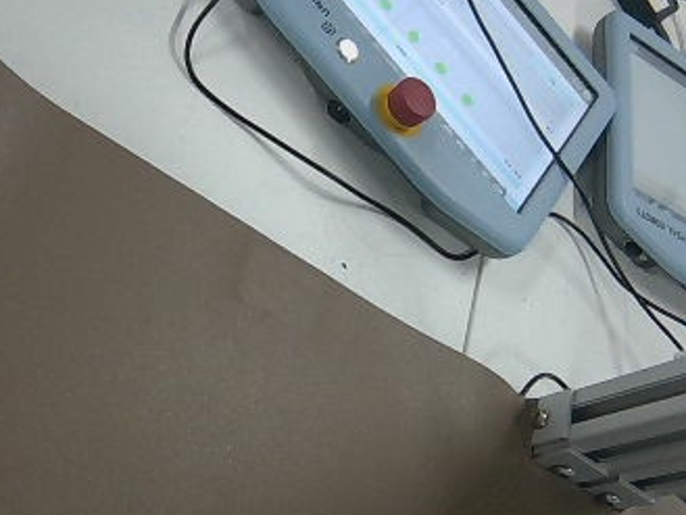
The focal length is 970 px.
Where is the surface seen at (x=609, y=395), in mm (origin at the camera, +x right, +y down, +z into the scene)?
(119, 62, 444)

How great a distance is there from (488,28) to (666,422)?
376 mm

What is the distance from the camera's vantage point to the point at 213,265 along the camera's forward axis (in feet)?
1.30

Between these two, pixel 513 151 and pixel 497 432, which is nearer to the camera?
pixel 497 432

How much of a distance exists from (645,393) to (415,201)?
0.25m

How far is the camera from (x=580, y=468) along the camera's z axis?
1.501 ft

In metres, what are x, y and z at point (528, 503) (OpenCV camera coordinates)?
(0.086, 0.114, 0.457)

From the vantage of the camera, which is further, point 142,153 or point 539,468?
point 142,153

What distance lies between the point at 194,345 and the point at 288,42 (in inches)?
10.88

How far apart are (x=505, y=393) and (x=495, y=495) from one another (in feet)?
0.16

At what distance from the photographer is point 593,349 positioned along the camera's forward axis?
703 mm

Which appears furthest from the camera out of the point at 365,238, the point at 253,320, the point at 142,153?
the point at 365,238

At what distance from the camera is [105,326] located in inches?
14.04

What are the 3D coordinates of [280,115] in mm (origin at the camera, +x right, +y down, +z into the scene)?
(-39, -87, 599)

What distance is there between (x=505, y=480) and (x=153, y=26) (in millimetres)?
321

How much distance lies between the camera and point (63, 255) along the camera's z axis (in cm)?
35.6

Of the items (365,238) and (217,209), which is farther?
(365,238)

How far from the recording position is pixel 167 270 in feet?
1.25

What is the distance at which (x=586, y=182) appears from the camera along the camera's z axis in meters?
0.76

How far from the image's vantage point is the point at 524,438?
1.527 feet

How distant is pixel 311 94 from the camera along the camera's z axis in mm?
621

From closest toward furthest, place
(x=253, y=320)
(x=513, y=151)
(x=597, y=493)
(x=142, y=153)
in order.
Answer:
(x=253, y=320)
(x=597, y=493)
(x=142, y=153)
(x=513, y=151)

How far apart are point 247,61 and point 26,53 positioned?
14.4 cm
